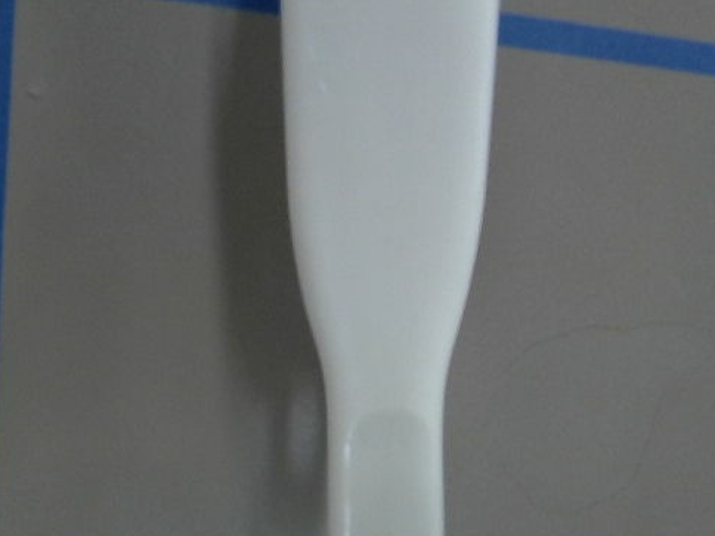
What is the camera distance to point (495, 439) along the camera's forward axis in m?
0.24

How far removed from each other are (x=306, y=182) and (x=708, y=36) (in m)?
0.16

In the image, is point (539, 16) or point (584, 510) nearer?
point (539, 16)

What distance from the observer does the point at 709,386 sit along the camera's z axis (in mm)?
251

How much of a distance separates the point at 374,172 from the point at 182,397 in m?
0.12

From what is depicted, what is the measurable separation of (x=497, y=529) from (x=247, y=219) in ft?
0.47

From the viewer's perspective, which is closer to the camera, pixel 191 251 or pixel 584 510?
pixel 191 251

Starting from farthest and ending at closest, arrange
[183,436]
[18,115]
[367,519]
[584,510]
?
[584,510] → [183,436] → [18,115] → [367,519]

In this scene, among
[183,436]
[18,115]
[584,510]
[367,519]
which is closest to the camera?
[367,519]

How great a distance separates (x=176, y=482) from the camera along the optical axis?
0.23m

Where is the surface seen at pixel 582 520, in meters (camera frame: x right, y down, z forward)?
(0.083, 0.093, 0.252)

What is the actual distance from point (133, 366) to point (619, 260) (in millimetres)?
169

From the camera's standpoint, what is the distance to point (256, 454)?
0.23 meters

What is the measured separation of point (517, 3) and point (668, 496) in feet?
0.60

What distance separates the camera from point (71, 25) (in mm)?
207

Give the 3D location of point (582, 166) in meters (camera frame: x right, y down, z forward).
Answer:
(0.075, -0.034, 0.233)

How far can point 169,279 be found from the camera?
0.22 meters

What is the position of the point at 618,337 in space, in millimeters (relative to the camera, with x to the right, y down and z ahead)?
(91, 25, 244)

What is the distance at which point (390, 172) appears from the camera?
0.15 metres

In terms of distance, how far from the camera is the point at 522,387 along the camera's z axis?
24.2cm

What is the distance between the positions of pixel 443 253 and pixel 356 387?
3.5 cm

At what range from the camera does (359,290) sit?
0.488ft

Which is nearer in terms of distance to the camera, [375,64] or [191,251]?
[375,64]
